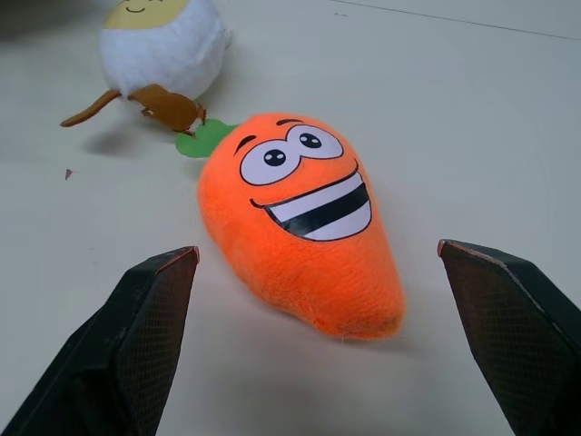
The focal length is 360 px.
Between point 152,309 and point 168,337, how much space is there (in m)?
0.01

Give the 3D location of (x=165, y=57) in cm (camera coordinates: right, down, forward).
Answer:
(-5.9, -7.9, 17.2)

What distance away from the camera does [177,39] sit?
0.17 metres

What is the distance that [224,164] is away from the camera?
13.7 cm

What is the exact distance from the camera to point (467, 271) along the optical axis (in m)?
0.09

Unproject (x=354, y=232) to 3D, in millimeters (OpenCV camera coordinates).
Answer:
(22, 4, 116)

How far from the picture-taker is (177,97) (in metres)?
0.17

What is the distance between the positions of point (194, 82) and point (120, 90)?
0.119ft

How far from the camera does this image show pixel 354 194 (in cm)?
12.5

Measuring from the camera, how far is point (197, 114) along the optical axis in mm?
175

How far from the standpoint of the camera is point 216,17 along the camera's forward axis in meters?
0.20

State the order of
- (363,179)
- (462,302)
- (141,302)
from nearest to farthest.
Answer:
(141,302), (462,302), (363,179)

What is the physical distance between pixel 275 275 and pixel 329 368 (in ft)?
0.12

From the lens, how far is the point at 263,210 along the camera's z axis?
0.12m

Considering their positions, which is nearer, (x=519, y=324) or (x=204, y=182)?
(x=519, y=324)

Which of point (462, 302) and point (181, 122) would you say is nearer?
point (462, 302)

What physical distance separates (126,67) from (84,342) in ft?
0.50

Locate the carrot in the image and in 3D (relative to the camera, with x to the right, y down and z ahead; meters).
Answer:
(300,232), at (0.005, 0.004, 0.115)
